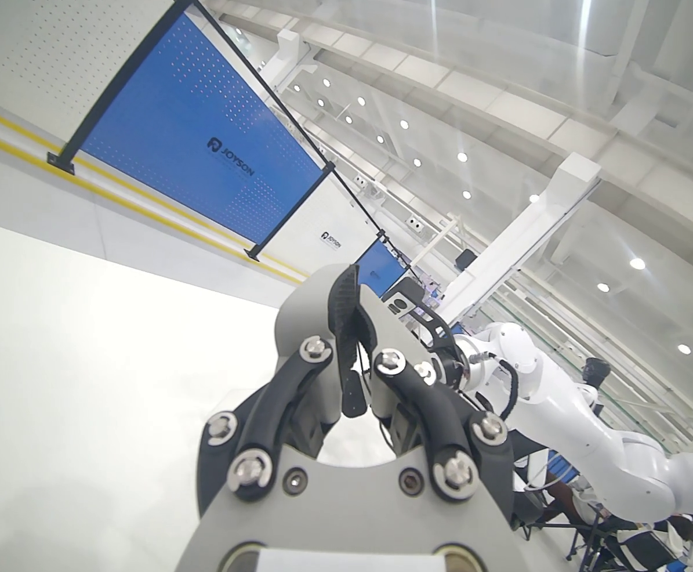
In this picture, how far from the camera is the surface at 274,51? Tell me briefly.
I'd estimate 5.28 metres.

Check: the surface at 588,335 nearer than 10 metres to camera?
Yes

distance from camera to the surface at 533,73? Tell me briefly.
That's 3.37 metres.

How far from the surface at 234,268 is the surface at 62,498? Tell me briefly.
Close to 2.27 metres.

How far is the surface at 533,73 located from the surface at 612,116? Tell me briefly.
Close to 1.13 metres.

